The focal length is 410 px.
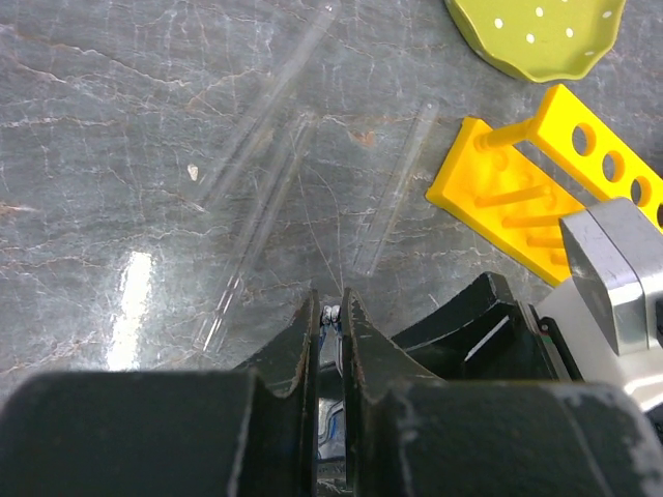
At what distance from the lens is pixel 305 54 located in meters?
0.289

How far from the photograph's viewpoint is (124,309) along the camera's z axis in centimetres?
25.4

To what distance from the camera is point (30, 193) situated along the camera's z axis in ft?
0.772

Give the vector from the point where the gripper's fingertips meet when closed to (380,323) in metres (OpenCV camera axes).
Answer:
(0.035, 0.038, 0.166)

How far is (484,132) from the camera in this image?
32.5 centimetres

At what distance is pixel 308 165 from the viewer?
0.958 feet

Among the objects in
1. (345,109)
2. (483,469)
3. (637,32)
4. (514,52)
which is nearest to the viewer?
(483,469)

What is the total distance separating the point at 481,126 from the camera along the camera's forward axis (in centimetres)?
32.4

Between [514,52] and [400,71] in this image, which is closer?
[400,71]

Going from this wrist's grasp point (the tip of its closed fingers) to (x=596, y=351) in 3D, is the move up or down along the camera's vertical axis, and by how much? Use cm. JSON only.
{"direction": "down", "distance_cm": 2.0}

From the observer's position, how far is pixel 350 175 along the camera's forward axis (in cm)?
30.3

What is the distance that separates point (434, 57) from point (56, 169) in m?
0.281

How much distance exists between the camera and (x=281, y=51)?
283 millimetres

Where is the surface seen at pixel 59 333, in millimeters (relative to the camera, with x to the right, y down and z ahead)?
(-168, 51, 242)

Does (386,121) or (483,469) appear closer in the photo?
(483,469)

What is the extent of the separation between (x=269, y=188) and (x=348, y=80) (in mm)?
102

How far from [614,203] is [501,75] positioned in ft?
0.827

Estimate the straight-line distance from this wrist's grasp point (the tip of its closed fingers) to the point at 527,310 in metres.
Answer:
0.095

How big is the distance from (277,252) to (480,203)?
0.537ft

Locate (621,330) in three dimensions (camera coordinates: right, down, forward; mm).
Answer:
(94, 27, 133)

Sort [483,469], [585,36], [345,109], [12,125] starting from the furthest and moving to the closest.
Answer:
[585,36] → [345,109] → [12,125] → [483,469]

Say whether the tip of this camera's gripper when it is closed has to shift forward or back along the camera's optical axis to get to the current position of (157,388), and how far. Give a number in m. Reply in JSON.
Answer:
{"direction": "back", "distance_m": 0.115}

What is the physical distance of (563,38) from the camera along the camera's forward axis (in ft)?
1.173

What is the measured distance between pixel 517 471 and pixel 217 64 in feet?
0.959

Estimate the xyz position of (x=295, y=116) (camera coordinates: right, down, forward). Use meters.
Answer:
(-0.030, -0.095, 0.288)

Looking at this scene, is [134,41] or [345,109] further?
[345,109]

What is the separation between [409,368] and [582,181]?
0.830 feet
